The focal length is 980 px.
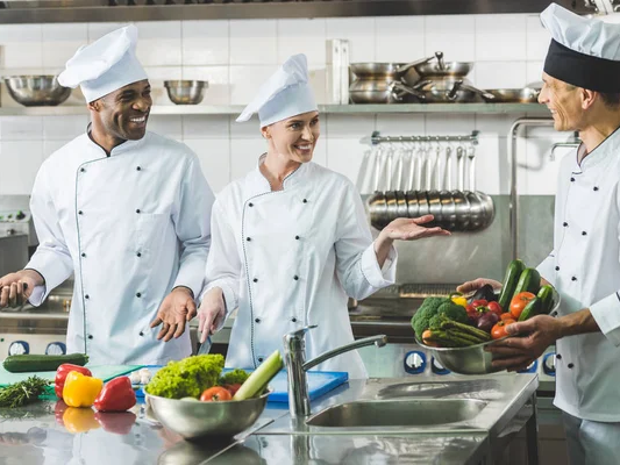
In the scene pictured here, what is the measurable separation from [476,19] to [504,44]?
20 centimetres

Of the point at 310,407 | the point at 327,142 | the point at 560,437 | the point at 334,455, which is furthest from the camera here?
the point at 327,142

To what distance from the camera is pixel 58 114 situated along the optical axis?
523 cm

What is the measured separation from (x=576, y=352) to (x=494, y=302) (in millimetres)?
307

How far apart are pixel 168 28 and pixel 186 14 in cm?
22

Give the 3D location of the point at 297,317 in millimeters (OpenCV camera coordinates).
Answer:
(-44, 296, 3389)

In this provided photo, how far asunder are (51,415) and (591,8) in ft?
10.9

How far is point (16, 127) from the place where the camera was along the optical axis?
18.1ft

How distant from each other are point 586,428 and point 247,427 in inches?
44.2

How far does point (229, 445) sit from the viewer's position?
87.4 inches

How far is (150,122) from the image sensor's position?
540 centimetres

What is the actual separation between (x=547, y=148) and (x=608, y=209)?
2.44 metres

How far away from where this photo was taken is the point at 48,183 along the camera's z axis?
3.81m

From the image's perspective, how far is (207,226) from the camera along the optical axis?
145 inches

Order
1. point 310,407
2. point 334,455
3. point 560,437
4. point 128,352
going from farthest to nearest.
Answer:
point 560,437 → point 128,352 → point 310,407 → point 334,455

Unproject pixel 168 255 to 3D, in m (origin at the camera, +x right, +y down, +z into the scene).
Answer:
(-0.53, 0.08, 3.65)

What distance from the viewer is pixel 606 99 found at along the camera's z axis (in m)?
2.81

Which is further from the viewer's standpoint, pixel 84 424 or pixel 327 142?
pixel 327 142

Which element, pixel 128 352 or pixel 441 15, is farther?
pixel 441 15

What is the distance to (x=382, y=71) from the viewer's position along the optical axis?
16.0ft

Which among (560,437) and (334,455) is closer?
(334,455)

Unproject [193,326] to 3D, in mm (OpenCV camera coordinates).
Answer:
(-540, 435, 4556)

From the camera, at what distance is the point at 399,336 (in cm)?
445
